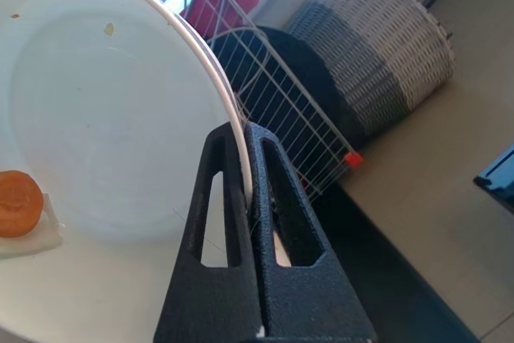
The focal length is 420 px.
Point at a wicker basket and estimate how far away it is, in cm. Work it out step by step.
Pixel: (375, 36)
Opposite edges: (329, 71), (420, 4)
Size in the image = sqrt((420 - 329)^2 + (71 - 4)^2) = 113 px
Actual size: about 26.0 cm
Depth = focal length * actual size / size in the image = 420 * 26.0 / 113 = 96.6 cm
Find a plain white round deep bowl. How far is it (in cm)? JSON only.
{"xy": [23, 62], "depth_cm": 17.8}
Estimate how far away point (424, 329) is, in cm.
74.7
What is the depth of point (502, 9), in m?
1.036
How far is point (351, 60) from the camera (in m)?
0.972
